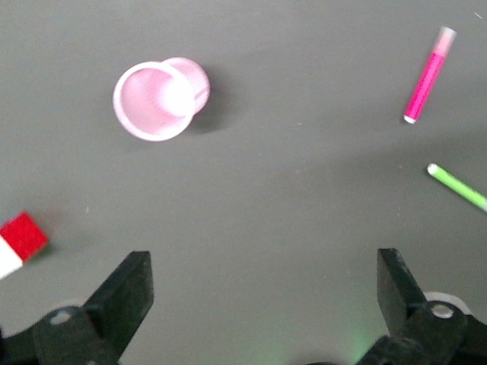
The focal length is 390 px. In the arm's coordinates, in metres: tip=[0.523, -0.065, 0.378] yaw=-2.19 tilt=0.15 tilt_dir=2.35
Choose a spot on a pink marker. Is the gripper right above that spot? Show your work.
Pink marker: pixel (446, 36)
Going straight down, the gripper lands at: (289, 109)
Error right in the image ≈ 0.208 m
Error up in the image ≈ 0.096 m
Image right, in the arm's axes = (cos(yaw), sin(yaw)) = (cos(-2.19), sin(-2.19)) = (-0.580, -0.814)
Image up, in the arm's axes = (-sin(yaw), cos(yaw)) = (0.814, -0.580)
Move = error right × image right + error up × image up = 0.208 × (-0.580, -0.814) + 0.096 × (0.814, -0.580) = (-0.042, -0.225) m
Goal = tip + move = (0.523, -0.065) + (-0.042, -0.225) = (0.481, -0.290) m
Length of the move = √((-0.042)² + (-0.225)²) = 0.229 m
Lined up (within 0.02 m)? 0.229 ≥ 0.02, so no
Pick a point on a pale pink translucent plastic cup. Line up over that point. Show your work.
Pale pink translucent plastic cup: pixel (159, 96)
Going straight down, the gripper lands at: (289, 109)
Error right in the image ≈ -0.178 m
Error up in the image ≈ 0.023 m
Image right, in the arm's axes = (cos(yaw), sin(yaw)) = (cos(-2.19), sin(-2.19)) = (-0.580, -0.814)
Image up, in the arm's axes = (-sin(yaw), cos(yaw)) = (0.814, -0.580)
Move = error right × image right + error up × image up = -0.178 × (-0.580, -0.814) + 0.023 × (0.814, -0.580) = (0.122, 0.132) m
Goal = tip + move = (0.523, -0.065) + (0.122, 0.132) = (0.645, 0.067) m
Length of the move = √(0.122² + 0.132²) = 0.180 m
Lined up before the move (within 0.02 m)? 0.180 ≥ 0.02, so no
